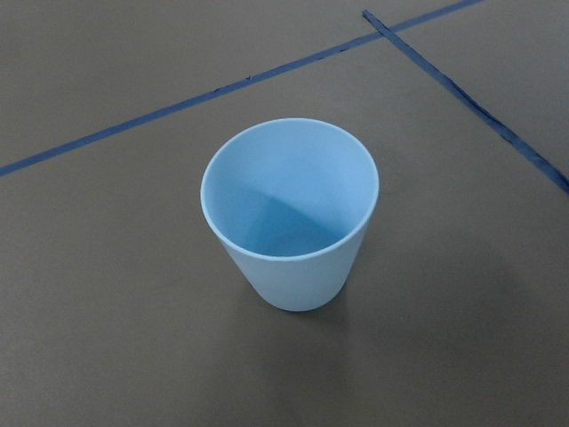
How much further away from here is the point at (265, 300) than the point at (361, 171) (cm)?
4.6

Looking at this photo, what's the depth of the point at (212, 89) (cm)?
34.8

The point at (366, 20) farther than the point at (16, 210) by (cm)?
9.7

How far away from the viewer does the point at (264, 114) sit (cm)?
32.5

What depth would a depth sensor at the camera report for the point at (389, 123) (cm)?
30.8

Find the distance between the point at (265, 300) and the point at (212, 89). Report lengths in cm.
19.8

